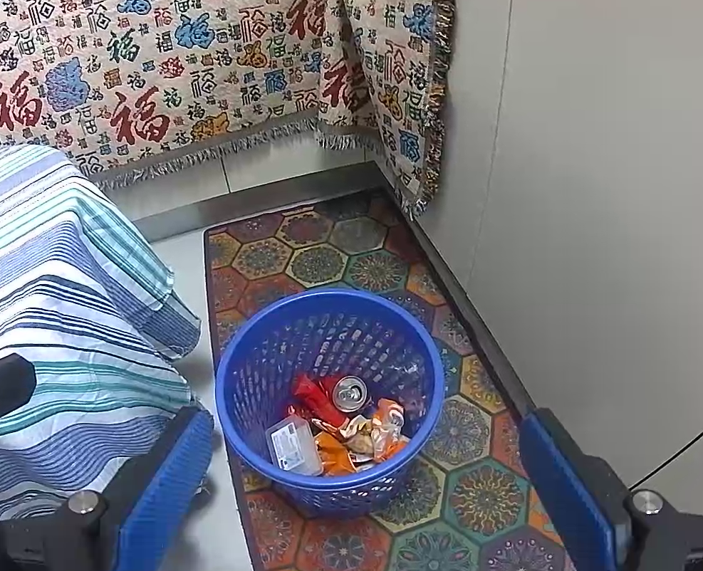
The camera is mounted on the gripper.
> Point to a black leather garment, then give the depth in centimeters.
I can't answer that: there isn't a black leather garment in the photo.
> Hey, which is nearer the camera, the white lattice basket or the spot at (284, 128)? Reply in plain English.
I can't answer that: there isn't a white lattice basket in the photo.
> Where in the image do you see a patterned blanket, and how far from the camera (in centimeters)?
(157, 31), 61.6cm
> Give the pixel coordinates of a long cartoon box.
This photo doesn't show any long cartoon box.
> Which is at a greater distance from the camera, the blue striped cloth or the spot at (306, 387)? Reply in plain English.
Of the blue striped cloth and the spot at (306, 387), the one farther from the camera is the spot at (306, 387).
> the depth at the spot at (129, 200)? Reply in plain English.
The distance between the lens and the spot at (129, 200) is 84.4cm.
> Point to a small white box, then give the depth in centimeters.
(293, 442), 54.9cm
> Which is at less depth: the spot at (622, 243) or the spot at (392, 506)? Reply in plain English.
The spot at (622, 243) and the spot at (392, 506) differ in depth, and the closer of them is the spot at (622, 243).
